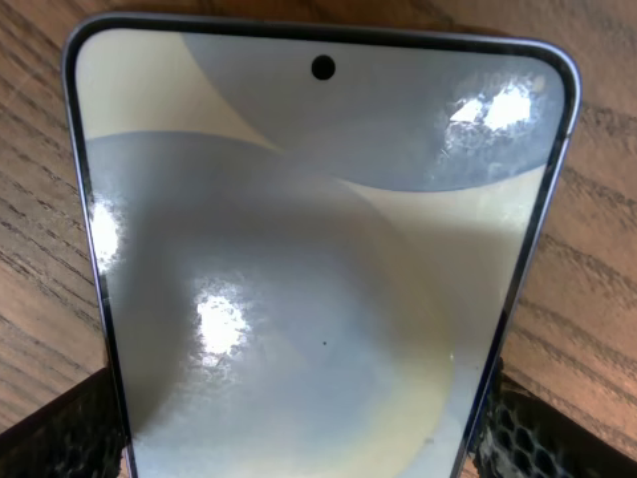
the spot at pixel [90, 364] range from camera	9.2 centimetres
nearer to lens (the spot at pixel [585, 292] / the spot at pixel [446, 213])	the spot at pixel [446, 213]
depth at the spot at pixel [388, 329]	7.8 centimetres
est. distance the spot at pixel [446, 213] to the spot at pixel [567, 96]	2.3 centimetres
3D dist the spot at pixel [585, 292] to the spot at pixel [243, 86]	7.8 centimetres
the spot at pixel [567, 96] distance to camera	6.1 centimetres
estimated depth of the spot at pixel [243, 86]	6.0 centimetres
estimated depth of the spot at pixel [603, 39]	6.8 centimetres
